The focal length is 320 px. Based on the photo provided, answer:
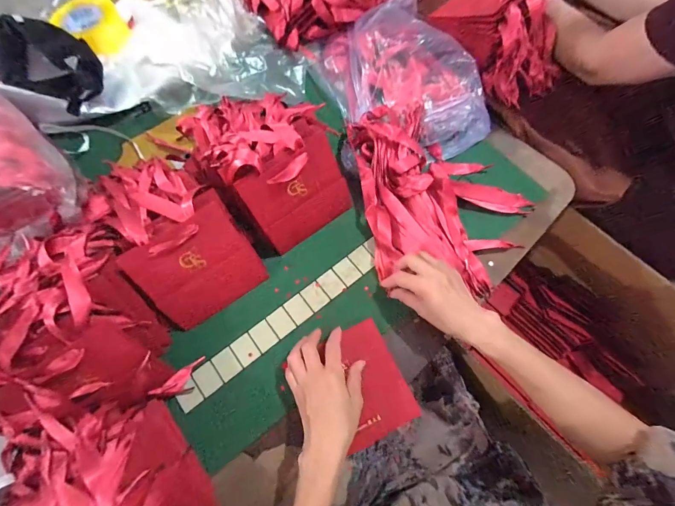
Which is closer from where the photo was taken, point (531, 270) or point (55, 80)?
point (55, 80)

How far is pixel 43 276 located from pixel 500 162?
0.669 metres

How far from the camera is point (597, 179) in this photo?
53.0cm

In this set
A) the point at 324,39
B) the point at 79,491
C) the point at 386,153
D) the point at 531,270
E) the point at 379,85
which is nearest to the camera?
the point at 79,491

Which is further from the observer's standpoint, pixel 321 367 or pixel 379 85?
pixel 379 85

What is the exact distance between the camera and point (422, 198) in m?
0.500

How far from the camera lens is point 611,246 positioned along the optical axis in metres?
0.604

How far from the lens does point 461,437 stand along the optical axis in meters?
0.496

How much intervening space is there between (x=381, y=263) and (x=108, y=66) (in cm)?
63.0

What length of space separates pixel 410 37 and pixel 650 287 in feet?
2.052

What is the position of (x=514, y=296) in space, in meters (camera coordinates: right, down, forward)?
(0.396, 0.098, 0.716)

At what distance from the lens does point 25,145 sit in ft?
1.280

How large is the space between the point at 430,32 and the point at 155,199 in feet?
1.723

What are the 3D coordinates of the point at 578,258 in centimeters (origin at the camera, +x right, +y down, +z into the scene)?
(51.4, 1.1, 68.3)

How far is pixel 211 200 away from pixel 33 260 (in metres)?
0.206

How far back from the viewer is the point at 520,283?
2.345ft

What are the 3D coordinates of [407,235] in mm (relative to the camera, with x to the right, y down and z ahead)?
(106, -27, 486)

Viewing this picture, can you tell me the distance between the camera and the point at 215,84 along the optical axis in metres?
0.533

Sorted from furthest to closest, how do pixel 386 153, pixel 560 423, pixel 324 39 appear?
pixel 324 39 > pixel 386 153 > pixel 560 423

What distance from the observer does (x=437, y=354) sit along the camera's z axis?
1.696ft

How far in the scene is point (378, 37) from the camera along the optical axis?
57.1 cm

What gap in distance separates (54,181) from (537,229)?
675 mm
